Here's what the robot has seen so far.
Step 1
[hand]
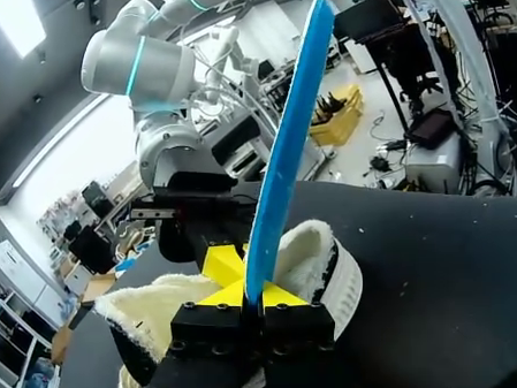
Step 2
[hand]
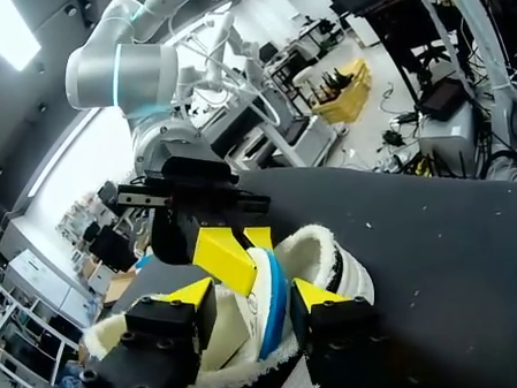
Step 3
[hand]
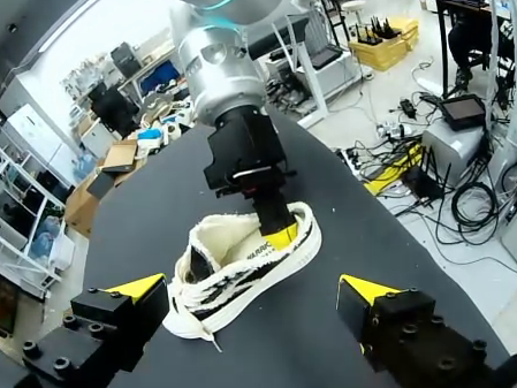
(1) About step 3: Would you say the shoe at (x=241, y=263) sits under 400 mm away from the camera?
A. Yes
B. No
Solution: A.
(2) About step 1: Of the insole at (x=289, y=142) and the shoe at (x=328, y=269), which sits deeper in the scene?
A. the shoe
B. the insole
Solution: A.
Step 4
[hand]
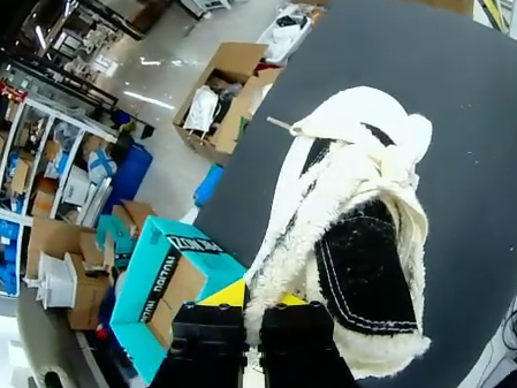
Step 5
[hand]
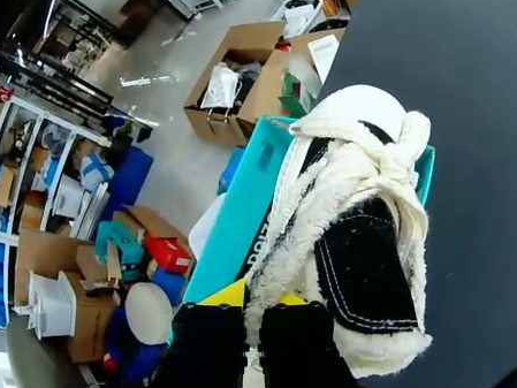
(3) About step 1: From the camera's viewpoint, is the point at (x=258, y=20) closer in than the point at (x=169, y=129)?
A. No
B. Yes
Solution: A.
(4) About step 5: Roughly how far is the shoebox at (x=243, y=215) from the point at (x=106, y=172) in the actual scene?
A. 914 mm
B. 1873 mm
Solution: B.
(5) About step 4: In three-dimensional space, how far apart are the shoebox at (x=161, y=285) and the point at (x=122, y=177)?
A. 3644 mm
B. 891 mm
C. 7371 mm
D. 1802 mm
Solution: D.
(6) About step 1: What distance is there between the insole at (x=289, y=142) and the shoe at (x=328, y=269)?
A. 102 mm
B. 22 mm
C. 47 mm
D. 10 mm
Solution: A.
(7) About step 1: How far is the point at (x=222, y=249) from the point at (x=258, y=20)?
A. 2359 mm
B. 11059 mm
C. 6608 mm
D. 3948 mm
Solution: C.
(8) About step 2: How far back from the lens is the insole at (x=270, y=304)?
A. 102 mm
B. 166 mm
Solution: A.
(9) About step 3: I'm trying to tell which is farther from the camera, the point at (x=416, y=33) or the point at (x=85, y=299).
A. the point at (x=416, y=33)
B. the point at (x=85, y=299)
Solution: A.
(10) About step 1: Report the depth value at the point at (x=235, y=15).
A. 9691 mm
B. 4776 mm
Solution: B.
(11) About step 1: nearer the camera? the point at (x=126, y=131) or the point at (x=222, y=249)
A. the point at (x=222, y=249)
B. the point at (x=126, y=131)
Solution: A.
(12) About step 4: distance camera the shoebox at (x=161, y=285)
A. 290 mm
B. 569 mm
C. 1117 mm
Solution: B.
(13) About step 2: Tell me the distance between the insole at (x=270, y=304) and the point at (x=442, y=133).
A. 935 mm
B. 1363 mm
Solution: A.
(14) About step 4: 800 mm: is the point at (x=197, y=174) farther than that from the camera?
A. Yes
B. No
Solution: A.
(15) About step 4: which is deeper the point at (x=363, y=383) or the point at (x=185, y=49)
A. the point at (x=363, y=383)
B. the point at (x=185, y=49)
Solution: B.
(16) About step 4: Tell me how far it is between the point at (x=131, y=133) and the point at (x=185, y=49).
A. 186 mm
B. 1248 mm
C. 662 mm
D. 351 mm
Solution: B.
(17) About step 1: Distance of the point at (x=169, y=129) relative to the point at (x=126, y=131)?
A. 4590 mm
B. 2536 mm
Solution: A.
